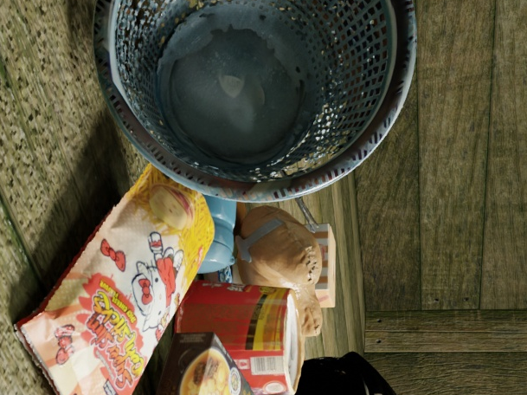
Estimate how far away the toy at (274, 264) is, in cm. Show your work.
Edges: (235, 236), (322, 313)
Real size: about 13.8 cm
Size in the image = sqrt((322 - 235)^2 + (313 - 236)^2) = 116 px
Focal length: about 790 px
Depth = focal length * real size / size in the image = 790 * 13.8 / 116 = 94.0 cm
